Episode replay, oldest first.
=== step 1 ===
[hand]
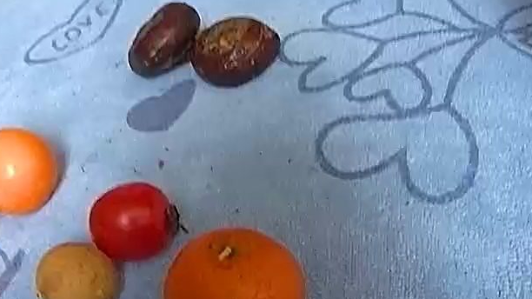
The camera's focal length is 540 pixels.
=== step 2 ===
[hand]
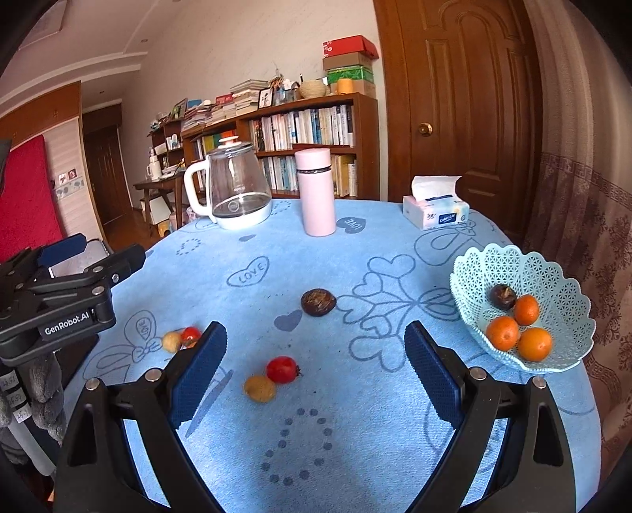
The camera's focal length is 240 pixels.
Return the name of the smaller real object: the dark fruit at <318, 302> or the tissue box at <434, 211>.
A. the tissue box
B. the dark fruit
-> B.
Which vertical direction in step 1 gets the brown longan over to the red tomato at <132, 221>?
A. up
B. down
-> A.
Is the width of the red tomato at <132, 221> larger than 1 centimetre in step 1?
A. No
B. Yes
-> B.
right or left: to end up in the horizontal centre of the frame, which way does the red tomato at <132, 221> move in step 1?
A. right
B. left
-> A.
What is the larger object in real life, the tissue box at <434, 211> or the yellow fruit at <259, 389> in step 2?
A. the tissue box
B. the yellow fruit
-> A.
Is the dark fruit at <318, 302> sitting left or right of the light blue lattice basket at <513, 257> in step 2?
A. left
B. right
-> A.
